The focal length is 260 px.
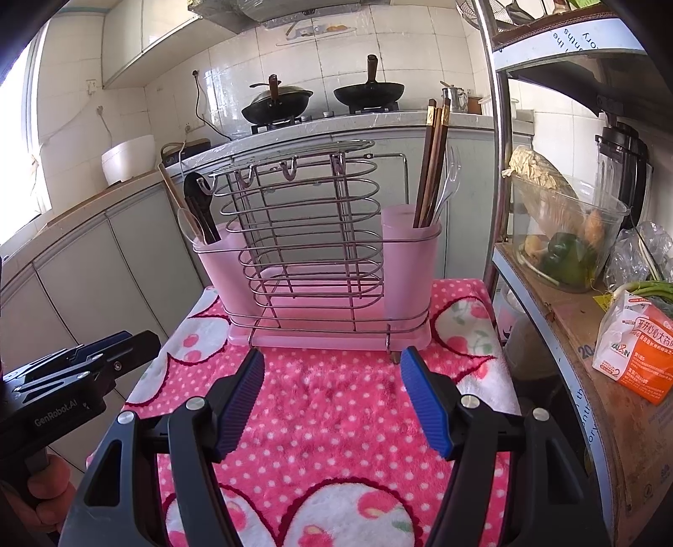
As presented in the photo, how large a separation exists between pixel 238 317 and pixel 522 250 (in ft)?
1.574

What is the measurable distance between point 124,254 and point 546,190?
1.194 meters

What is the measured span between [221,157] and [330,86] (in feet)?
2.458

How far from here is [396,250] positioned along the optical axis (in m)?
0.224

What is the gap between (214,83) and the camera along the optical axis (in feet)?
3.520

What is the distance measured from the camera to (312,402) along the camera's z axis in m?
0.269

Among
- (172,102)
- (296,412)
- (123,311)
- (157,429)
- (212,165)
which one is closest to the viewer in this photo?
(157,429)

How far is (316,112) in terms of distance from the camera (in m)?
1.185

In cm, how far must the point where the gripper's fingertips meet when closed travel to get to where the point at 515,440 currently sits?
9.3

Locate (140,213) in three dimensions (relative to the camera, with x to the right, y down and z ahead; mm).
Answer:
(-776, -293, 790)

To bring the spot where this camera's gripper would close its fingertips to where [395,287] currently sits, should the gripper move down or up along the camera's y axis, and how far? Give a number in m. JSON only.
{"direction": "up", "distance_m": 0.036}

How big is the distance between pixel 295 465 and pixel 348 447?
5.6cm

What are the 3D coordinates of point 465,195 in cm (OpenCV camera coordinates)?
(48.5, -33.8, 83.4)

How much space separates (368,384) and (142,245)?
1004 mm

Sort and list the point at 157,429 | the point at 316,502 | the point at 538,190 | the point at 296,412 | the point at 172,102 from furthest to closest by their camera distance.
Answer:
the point at 172,102, the point at 538,190, the point at 296,412, the point at 316,502, the point at 157,429

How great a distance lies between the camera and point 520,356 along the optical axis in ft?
1.495

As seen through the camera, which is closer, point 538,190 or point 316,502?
point 316,502

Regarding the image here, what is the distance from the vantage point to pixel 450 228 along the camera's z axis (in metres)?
0.920

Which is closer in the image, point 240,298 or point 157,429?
point 157,429

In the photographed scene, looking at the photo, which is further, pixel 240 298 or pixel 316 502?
pixel 240 298

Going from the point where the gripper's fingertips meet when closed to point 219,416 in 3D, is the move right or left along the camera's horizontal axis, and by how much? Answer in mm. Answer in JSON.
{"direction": "left", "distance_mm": 39}

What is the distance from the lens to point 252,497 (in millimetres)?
174

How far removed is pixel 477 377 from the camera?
25.2 centimetres

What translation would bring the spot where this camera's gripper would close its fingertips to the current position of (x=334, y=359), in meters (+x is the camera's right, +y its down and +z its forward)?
(-0.002, 0.055, 0.187)

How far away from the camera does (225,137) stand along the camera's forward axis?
1279mm

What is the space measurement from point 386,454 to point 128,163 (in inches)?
55.57

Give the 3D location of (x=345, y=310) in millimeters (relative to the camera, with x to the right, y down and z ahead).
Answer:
(14, 30, 327)
